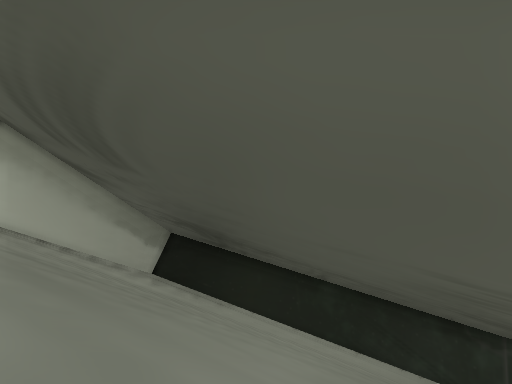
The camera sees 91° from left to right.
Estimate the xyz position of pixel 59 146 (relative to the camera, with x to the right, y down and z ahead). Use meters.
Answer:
(-0.352, -0.081, 0.453)

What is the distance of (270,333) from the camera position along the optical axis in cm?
33.6

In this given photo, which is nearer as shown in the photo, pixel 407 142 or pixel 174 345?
pixel 174 345

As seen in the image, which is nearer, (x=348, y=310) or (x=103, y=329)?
(x=103, y=329)

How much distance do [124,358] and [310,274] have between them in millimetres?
761

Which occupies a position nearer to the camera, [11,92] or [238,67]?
[238,67]

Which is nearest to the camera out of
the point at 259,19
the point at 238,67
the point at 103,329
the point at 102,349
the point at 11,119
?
the point at 102,349

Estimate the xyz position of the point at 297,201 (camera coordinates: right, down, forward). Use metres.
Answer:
(0.053, 0.012, 0.326)

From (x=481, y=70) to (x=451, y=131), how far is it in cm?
4.3

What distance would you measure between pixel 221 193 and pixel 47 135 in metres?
0.309

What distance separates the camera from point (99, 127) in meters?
0.323

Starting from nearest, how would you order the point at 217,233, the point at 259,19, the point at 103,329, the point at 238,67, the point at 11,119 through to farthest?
the point at 103,329 < the point at 259,19 < the point at 238,67 < the point at 11,119 < the point at 217,233

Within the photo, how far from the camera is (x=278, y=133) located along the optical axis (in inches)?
8.44

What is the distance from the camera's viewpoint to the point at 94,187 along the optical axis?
2.051 feet

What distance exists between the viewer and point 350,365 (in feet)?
1.001

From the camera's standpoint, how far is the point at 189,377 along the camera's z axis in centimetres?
8.5

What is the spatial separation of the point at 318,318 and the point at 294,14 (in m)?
0.803

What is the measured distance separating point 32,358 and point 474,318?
0.808 metres

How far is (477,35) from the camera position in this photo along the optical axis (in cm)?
10.9

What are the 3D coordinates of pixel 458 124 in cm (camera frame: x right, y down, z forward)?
(12.0, -4.0, 15.0)

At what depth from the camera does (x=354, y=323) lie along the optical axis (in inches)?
28.97

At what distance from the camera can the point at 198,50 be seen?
165 millimetres

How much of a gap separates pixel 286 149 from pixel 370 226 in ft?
0.555
